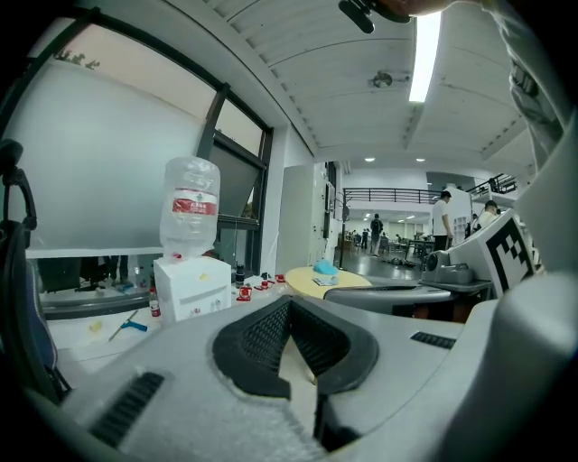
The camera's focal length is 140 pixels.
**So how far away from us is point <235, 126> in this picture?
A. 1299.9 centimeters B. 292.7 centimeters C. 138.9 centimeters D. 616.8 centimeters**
C.

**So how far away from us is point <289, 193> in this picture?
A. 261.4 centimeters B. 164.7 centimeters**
B.

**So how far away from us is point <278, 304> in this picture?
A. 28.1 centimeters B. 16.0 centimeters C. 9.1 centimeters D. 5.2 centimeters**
C.

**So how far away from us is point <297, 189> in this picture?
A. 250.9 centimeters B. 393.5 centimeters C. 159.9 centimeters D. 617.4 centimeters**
C.

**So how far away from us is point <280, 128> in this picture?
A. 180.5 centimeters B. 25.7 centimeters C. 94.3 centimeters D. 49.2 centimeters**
A.

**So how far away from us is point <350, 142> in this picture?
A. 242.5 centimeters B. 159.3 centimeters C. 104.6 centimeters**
A.

